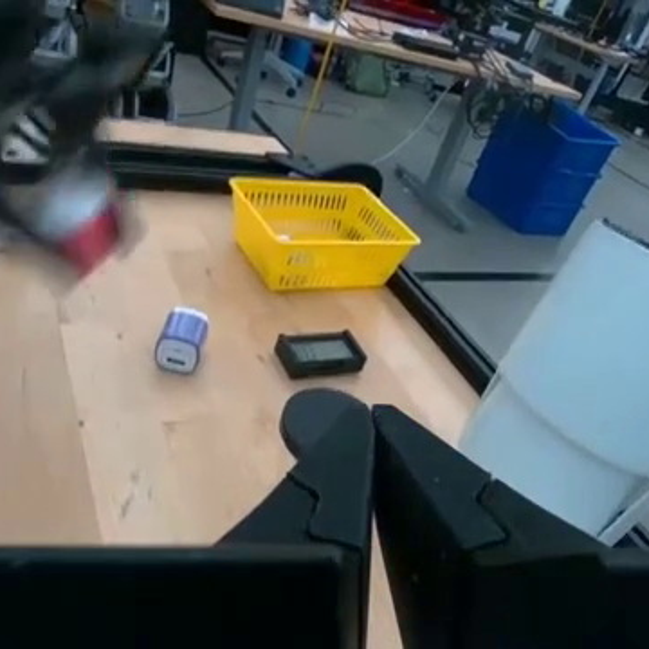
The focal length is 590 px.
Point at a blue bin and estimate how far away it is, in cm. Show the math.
Pixel: (552, 163)
Edges: (503, 222), (570, 107)
Size in pixels = √((570 − 503)² + (222 − 107)²) = 133 px
Actual size ≈ 62.9 cm
Distance = focal length × actual size / size in pixels = 590 × 62.9 / 133 = 279.0 cm
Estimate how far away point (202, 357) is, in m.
0.42
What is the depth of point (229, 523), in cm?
32.0
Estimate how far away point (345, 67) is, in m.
4.14
